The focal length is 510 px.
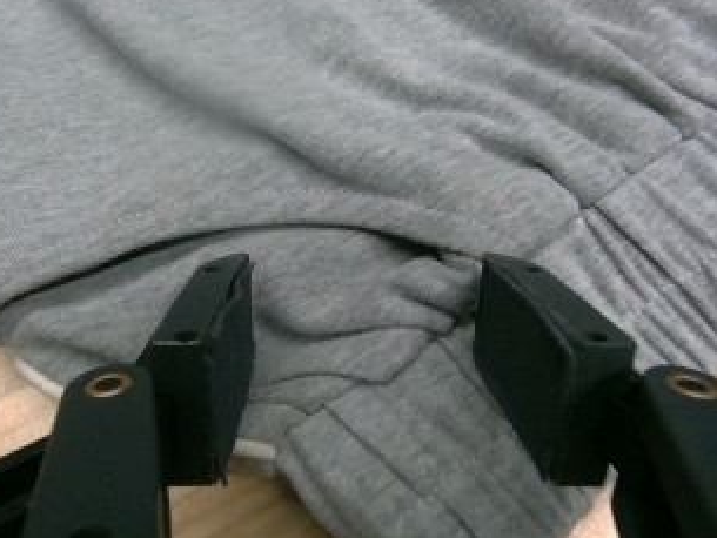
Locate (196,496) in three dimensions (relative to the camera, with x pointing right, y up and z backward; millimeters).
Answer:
(-27, -39, -84)

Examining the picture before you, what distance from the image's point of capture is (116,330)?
0.295ft

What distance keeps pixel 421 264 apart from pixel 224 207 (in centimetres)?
4.2

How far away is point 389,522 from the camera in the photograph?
0.082 metres

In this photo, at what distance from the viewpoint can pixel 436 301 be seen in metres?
0.100

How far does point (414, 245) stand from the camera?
4.27 inches

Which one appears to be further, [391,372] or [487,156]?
[487,156]

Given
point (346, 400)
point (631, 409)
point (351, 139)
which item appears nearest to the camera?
point (631, 409)

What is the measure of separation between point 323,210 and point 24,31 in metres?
0.104

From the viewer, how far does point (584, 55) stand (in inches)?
5.84

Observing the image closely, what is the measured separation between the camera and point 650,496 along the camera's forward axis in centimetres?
6.4

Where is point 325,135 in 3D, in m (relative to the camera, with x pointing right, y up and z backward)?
(-0.008, 0.031, -0.116)

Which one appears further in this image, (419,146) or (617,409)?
(419,146)

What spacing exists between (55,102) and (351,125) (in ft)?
0.242

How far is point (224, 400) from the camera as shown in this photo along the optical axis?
7.3cm

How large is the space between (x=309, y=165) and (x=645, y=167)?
83 millimetres

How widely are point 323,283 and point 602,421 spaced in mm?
52

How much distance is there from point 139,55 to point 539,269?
0.110 m

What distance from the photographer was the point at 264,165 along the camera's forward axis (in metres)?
0.114

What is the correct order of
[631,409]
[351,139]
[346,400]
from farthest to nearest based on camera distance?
1. [351,139]
2. [346,400]
3. [631,409]

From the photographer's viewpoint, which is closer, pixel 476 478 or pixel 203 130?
pixel 476 478

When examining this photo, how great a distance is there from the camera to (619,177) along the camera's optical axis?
0.127m

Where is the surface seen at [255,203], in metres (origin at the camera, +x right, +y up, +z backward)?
(-0.022, 0.014, -0.107)
